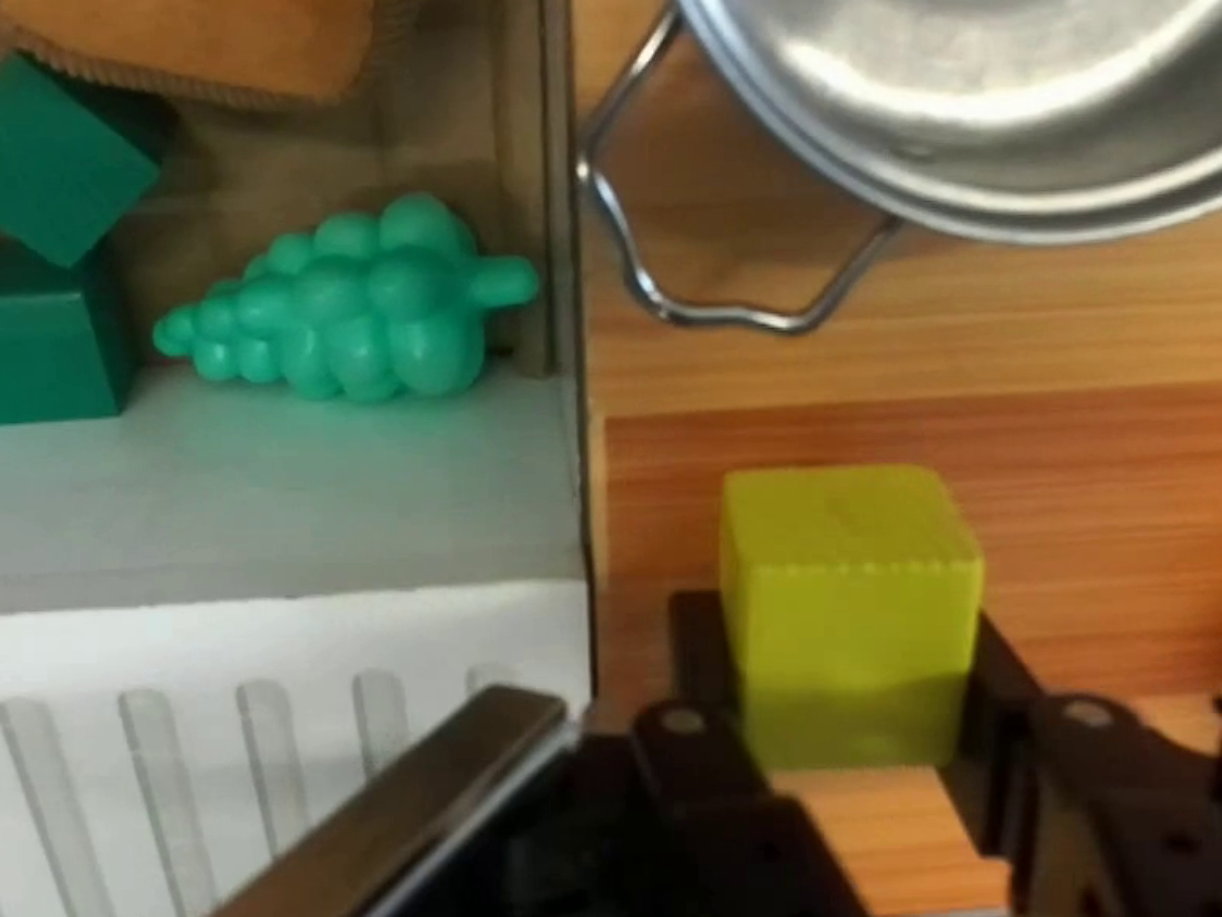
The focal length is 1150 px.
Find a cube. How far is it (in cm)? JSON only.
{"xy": [846, 552], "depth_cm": 14.3}
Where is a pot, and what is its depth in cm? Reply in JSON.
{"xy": [1028, 113], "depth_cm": 14.4}
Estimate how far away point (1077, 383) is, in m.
0.169
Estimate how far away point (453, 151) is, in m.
0.234
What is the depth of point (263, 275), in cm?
22.7
